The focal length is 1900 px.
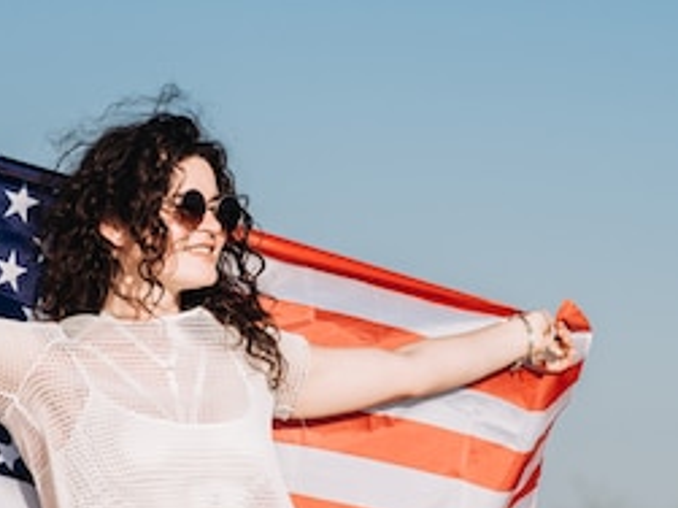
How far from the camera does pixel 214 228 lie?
3.94 metres

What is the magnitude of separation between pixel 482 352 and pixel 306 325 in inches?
23.5

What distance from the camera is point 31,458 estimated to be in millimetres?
3752

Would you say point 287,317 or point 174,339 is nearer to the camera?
point 174,339

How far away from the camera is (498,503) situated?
4.95 meters

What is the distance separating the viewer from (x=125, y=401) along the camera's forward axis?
367 cm

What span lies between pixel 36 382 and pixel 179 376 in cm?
28

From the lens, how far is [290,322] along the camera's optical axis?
16.3 ft

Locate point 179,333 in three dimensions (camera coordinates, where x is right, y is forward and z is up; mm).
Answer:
(-321, 3832, -161)

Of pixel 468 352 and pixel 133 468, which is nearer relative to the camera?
pixel 133 468

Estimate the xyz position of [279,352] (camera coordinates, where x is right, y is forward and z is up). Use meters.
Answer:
(-0.13, 4.03, -0.21)

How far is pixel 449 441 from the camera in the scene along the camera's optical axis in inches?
193

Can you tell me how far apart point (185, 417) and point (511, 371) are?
1.41m

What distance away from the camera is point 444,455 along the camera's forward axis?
4.89 metres

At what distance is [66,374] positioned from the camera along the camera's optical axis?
146 inches

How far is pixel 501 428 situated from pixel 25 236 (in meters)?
1.32

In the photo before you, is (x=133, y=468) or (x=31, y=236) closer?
(x=133, y=468)

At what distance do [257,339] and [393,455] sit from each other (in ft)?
3.19

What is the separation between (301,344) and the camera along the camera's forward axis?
4161 millimetres

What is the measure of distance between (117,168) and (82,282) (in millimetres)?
248

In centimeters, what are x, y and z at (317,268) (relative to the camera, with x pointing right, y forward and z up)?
(-6, 497, -4)
